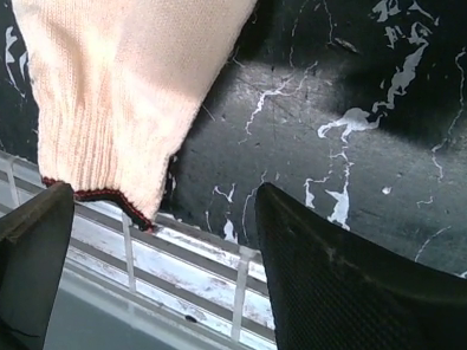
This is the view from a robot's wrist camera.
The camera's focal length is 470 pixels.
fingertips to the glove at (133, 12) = 80 millimeters
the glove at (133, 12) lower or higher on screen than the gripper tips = higher
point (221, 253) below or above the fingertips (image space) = below
